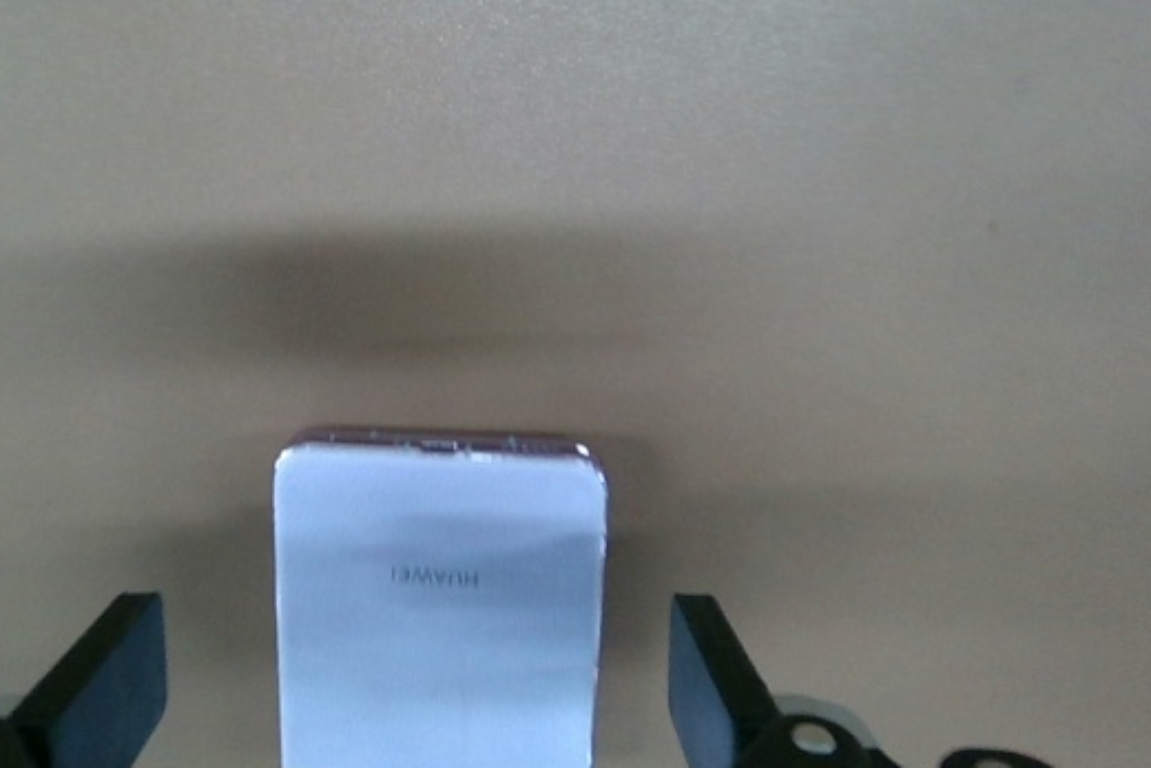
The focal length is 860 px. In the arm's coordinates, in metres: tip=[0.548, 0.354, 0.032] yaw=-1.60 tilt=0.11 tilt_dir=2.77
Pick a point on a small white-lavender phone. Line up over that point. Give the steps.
Small white-lavender phone: pixel (446, 616)
Spot straight below the gripper: (429, 549)
Gap right in the image ≈ 0.003 m
Gap up in the image ≈ -0.016 m
Image right, in the arm's axes = (cos(yaw), sin(yaw)) = (cos(-1.60), sin(-1.60)) = (-0.029, -1.000)
Image up, in the arm's axes = (-sin(yaw), cos(yaw)) = (1.000, -0.029)
Move = gap right × image right + gap up × image up = 0.003 × (-0.029, -1.000) + (-0.016) × (1.000, -0.029) = (-0.016, -0.003) m
Goal = tip + move = (0.548, 0.354) + (-0.016, -0.003) = (0.532, 0.351) m
Distance to move = √((-0.016)² + (-0.003)²) = 0.016 m
Already lined up (within 0.02 m)? 0.016 < 0.02, so yes
